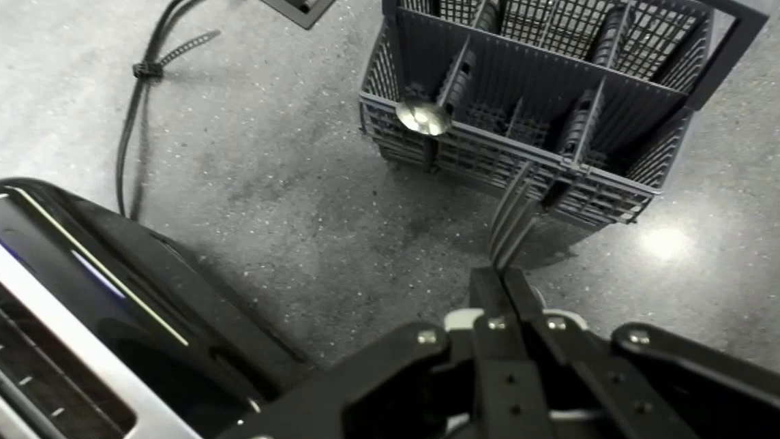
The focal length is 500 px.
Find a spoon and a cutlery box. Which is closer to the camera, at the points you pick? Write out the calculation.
Spoon: at (424, 118), depth ≈ 31.9 cm
Cutlery box: at (509, 78), depth ≈ 39.3 cm
Depths: 31.9 < 39.3
Answer: spoon
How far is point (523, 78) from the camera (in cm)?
38.6
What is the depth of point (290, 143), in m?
0.48
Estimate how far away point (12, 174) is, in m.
0.49
